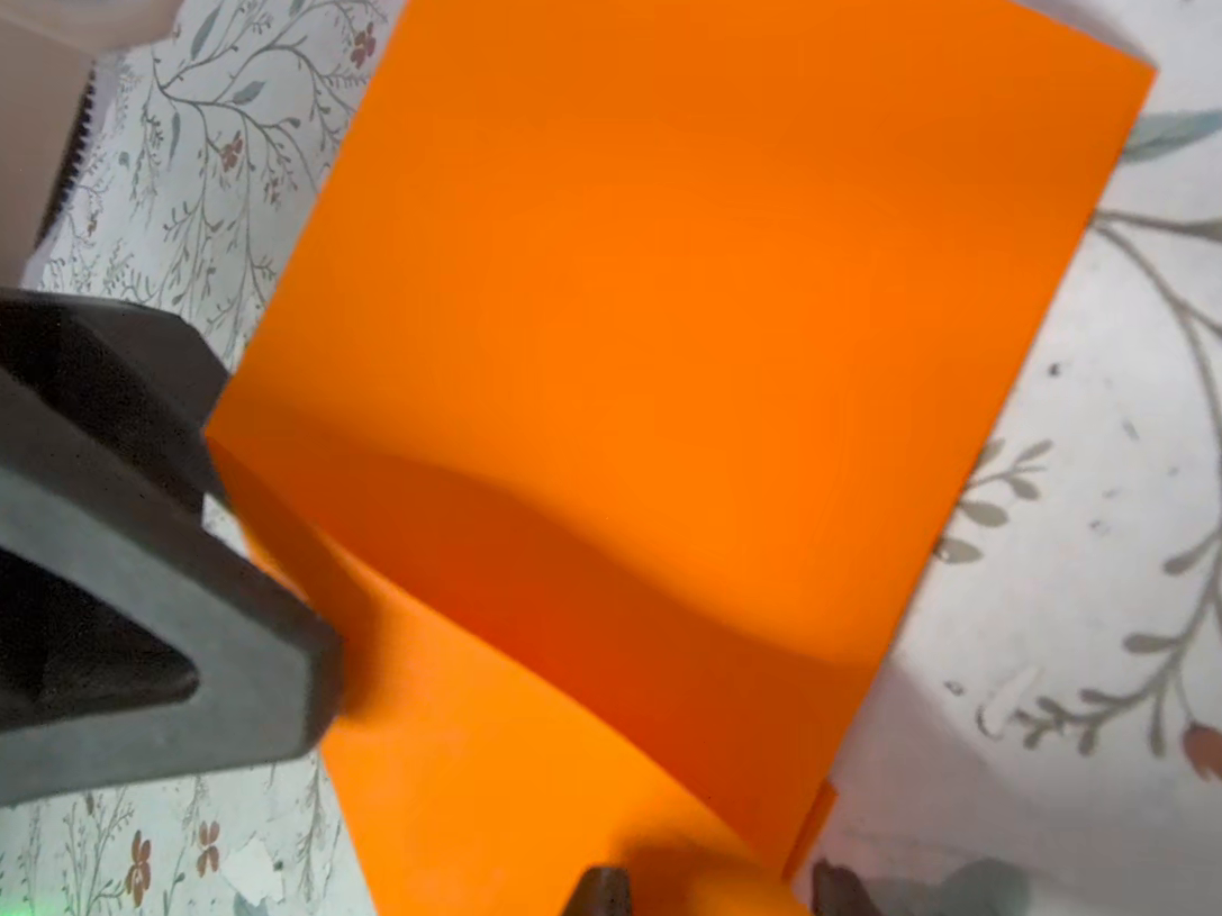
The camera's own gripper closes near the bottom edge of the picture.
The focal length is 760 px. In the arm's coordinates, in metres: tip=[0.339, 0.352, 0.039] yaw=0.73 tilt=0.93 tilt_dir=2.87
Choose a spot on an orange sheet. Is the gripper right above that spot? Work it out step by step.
Orange sheet: pixel (715, 187)
Where the gripper would land: (732, 904)
Gap right in the picture ≈ 0.008 m, after correcting for the viewing angle (in raw pixels, the point is left of the landing spot)
Gap up in the picture ≈ 0.090 m
Picture right, in the arm's axes = (cos(yaw), sin(yaw)) = (cos(0.73), sin(0.73)) = (0.745, 0.667)
Picture up, in the arm's axes = (-sin(yaw), cos(yaw)) = (-0.667, 0.745)
Move = gap right × picture right + gap up × picture up = 0.008 × (0.745, 0.667) + 0.090 × (-0.667, 0.745) = (-0.054, 0.072) m
New position = tip + move = (0.339, 0.352) + (-0.054, 0.072) = (0.285, 0.424) m
Length of the move = √((-0.054)² + 0.072²) = 0.090 m
Lined up (within 0.02 m)? 0.090 ≥ 0.02, so no
